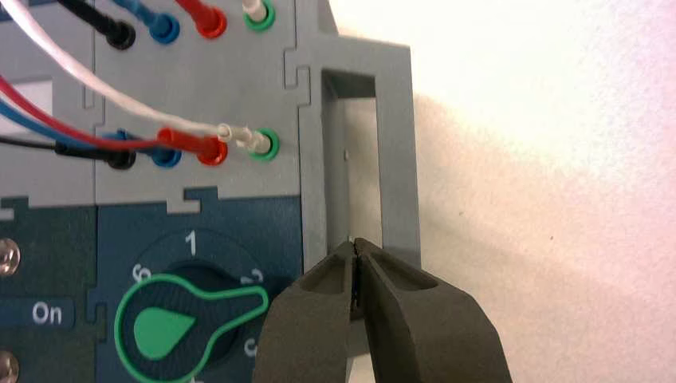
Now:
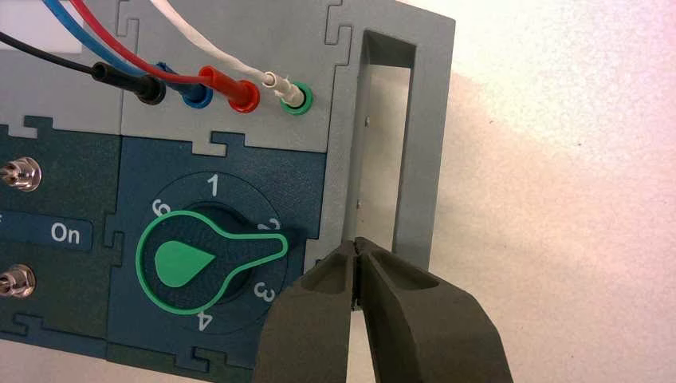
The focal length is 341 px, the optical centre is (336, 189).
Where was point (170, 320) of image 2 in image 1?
out of view
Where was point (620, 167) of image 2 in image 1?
[575, 266]
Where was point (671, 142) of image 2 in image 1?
[622, 241]
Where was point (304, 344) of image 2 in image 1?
on the gripper
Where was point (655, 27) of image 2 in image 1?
[594, 130]
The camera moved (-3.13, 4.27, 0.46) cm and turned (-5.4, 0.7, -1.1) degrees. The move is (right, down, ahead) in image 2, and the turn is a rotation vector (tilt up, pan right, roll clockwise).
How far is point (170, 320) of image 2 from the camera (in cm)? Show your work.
Match in image 1: out of view, so can't triangulate
Depth ≈ 15.4 cm
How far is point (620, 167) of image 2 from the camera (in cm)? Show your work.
Match in image 1: (575, 266)
Lens distortion: small
Corrected for the turn = (575, 266) rotated by (5.4, -0.7, 1.1) degrees = (564, 237)
Disparity in y = 237 - 167 = 70 px
Pixels from centre = 237 - 189 = 48 px
Depth = (focal length * move down - pixels from centre * move ahead) / disparity = (341 * 4.27 - 48 * 0.46) / 70 = (1456.07 - 22.08) / 70 = 1433.99 / 70 = 20.5 cm
